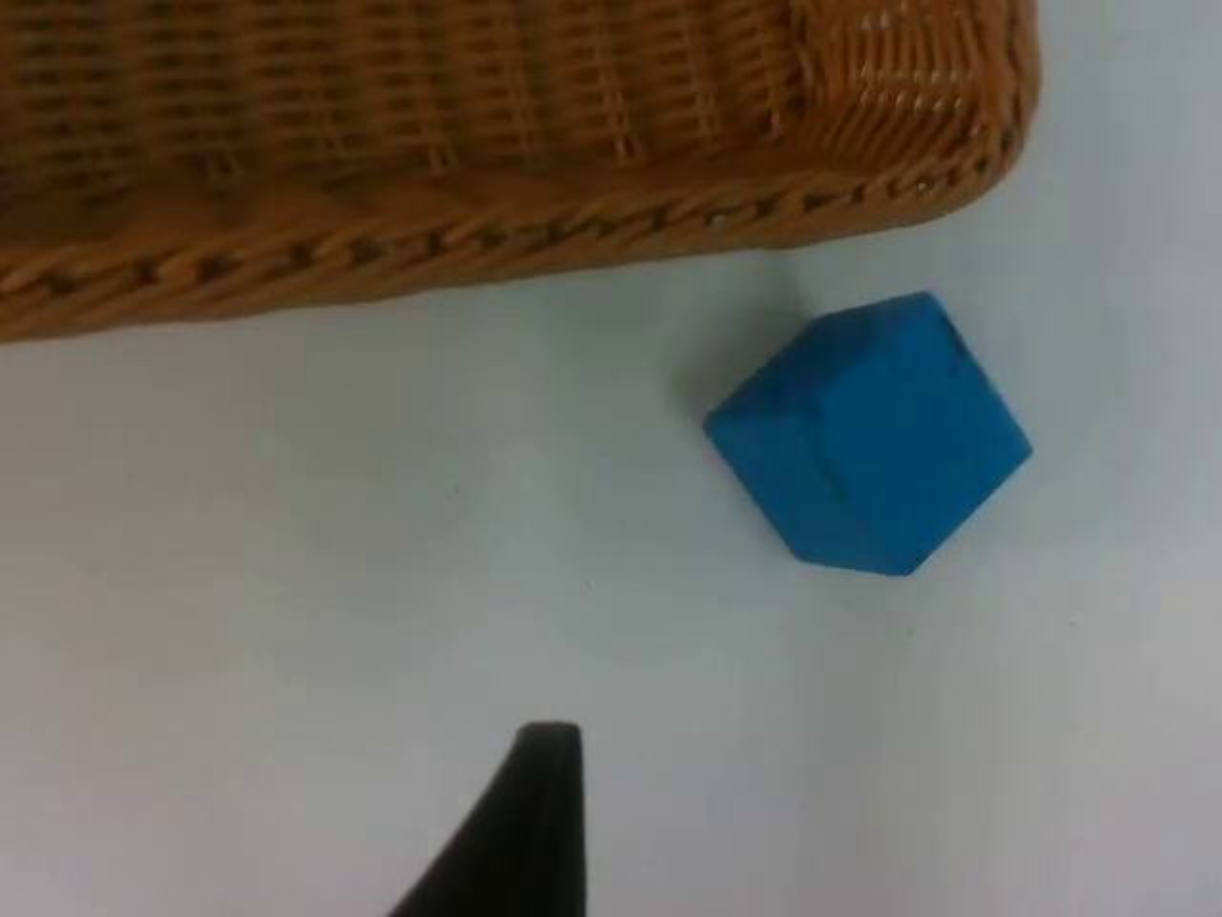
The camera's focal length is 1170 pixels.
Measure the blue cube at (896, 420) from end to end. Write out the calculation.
Actual span: about 6.5 cm
Opposite edges: (769, 516), (975, 362)
Apparent span = sqrt((975 - 769)^2 + (516 - 362)^2) = 257 px
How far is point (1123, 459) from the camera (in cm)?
36.0
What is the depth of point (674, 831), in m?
0.303
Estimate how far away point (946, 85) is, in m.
0.277
